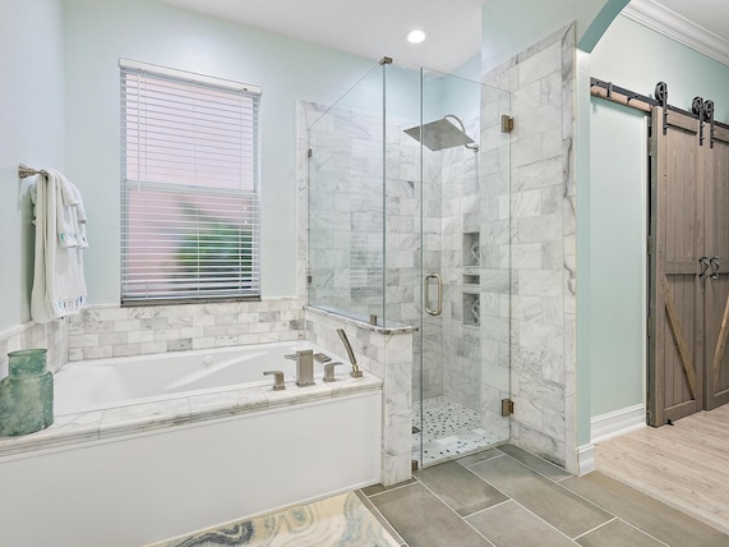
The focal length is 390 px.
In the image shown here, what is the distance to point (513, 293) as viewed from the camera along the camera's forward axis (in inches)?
98.8

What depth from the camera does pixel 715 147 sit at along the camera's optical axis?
10.6ft

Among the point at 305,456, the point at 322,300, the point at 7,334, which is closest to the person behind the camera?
the point at 7,334

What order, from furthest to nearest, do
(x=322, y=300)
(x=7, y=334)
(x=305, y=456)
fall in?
(x=322, y=300), (x=305, y=456), (x=7, y=334)

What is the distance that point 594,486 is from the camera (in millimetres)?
2031

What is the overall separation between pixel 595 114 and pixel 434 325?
171 centimetres

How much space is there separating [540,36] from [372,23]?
118cm

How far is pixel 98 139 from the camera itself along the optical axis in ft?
7.99

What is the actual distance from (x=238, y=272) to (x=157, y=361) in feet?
2.63

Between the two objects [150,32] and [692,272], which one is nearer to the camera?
[150,32]

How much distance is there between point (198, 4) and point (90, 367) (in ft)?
8.05

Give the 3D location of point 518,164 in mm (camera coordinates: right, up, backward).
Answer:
(957, 679, -2458)

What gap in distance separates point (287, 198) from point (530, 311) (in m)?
1.90

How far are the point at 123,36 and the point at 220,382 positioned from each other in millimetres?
2355

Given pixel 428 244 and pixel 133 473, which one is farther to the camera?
pixel 428 244

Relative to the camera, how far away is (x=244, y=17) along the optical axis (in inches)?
108

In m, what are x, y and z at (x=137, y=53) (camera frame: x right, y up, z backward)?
(-1.50, 1.45, -2.52)

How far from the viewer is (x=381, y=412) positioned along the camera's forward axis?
207 centimetres

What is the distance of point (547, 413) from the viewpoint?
2297 mm

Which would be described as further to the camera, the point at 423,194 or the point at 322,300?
the point at 322,300

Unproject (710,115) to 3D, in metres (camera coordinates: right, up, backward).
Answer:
(2.70, 1.23, -3.14)

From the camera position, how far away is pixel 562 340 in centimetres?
220

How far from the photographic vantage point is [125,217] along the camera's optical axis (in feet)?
8.31
